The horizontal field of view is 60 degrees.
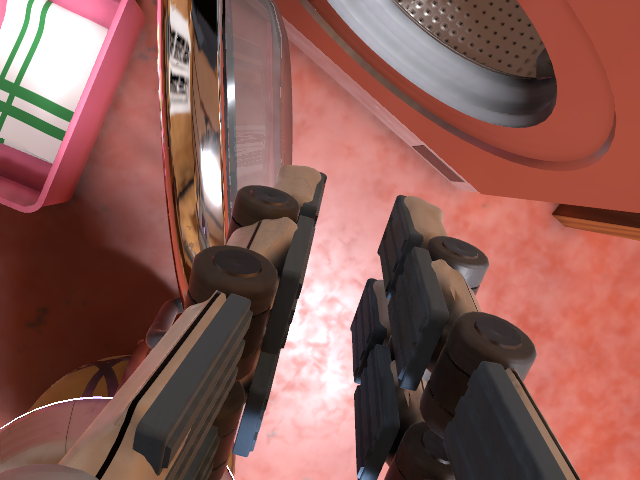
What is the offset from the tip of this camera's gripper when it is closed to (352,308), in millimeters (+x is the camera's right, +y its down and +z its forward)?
(58, 119, 916)

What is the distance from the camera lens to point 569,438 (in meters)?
1.164

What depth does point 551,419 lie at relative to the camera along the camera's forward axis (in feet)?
3.780

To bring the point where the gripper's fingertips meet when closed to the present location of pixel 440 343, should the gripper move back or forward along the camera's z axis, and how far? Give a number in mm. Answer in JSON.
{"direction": "back", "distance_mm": 35}

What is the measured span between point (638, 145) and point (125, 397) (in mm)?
486

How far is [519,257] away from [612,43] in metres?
0.775

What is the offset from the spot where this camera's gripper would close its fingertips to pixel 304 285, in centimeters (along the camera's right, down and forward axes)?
(-3.4, 7.3, 89.8)

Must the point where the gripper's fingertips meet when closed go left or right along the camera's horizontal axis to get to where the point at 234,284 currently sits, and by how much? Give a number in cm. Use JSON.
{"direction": "left", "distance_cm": 1.9}

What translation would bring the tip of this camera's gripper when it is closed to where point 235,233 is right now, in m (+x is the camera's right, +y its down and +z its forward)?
(-0.023, -0.014, -0.028)

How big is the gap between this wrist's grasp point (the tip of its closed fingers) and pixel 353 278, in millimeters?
912

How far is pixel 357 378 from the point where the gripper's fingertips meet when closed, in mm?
26

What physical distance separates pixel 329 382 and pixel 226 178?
29.71 inches

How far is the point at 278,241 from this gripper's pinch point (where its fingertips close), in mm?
42

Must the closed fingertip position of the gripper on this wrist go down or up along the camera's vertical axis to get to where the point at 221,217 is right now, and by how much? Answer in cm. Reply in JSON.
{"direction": "up", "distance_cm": 2.8}

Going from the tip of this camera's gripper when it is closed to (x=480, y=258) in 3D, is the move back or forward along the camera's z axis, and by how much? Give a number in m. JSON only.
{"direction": "back", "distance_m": 0.021}

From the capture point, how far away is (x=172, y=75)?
34.2cm

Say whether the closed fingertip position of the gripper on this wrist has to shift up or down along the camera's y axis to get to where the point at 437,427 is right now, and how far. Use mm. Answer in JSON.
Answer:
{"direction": "down", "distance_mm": 21}

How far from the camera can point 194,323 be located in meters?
0.079

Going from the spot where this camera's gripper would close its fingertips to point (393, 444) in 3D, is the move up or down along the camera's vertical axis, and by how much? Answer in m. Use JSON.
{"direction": "down", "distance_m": 0.033}

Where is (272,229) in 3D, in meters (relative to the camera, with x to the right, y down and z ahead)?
(-0.010, -0.002, 0.115)
